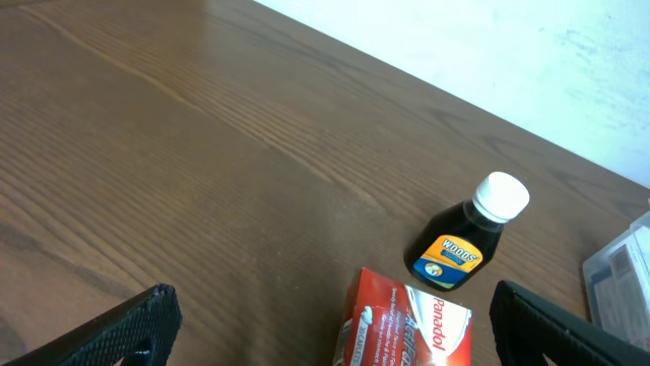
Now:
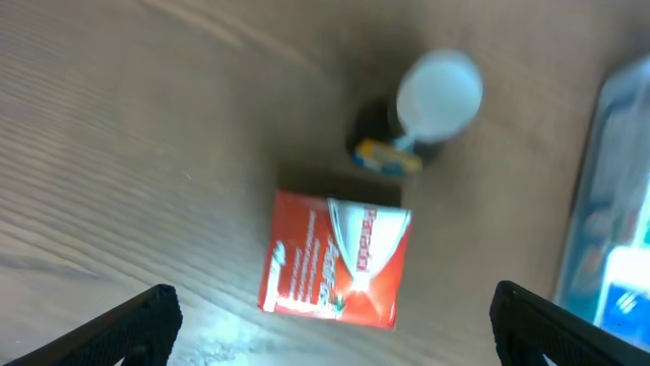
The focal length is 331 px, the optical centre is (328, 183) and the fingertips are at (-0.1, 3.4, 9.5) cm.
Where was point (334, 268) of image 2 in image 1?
[414, 340]
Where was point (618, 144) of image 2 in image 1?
[611, 302]
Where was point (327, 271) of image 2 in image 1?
[408, 341]
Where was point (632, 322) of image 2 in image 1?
out of view
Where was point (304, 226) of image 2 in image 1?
[387, 298]
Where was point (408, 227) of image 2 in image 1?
[470, 320]
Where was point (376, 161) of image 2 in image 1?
[437, 260]
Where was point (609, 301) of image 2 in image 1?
out of view
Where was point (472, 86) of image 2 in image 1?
[523, 189]
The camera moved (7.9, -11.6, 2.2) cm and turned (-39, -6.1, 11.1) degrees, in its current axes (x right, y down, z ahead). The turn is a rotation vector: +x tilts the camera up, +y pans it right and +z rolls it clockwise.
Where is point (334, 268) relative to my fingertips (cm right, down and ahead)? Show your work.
In image 1: (414, 340)
Lens distortion: small
Corrected for the turn = (414, 340) rotated by (39, 6.1, -11.1) degrees = (454, 82)
Parallax in y = 82 - 268 = -186 px
Pixels from centre = 82 - 183 = -101 px
Depth = (focal length * move down - pixels from centre * move ahead) / parallax = (331 * (-11.6) - (-101) * 2.2) / (-186) = (-3839.6 - (-222.2)) / (-186) = -3617.4 / (-186) = 19.4 cm
Right of the camera = (x - centre x) * depth / focal length = (334 - 328) * 19.4 / 331 = 0.4 cm
Down from the camera = (y - centre y) * depth / focal length = (268 - 183) * 19.4 / 331 = 5.0 cm
From the fingertips = (right, down, depth) - fingertips = (0.4, 5.0, 19.4) - (-0.1, 3.4, 9.5) = (0.5, 1.6, 9.9) cm
Is that point where the fingertips would close? no
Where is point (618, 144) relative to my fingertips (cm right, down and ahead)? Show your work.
In image 1: (611, 302)
Lens distortion: small
Corrected for the turn = (611, 302) rotated by (39, 6.1, -11.1) degrees = (694, -4)
Parallax in y = -4 - 144 = -148 px
Pixels from centre = -4 - 183 = -187 px
Depth = (focal length * move down - pixels from centre * move ahead) / parallax = (331 * (-11.6) - (-187) * 2.2) / (-148) = (-3839.6 - (-411.4)) / (-148) = -3428.2 / (-148) = 23.2 cm
Right of the camera ≈ 20.6 cm
Down from the camera ≈ -2.8 cm
From the fingertips = (right, down, depth) - fingertips = (20.6, -2.8, 23.2) - (-0.1, 3.4, 9.5) = (20.7, -6.2, 13.7) cm
Is that point where the fingertips would close? no
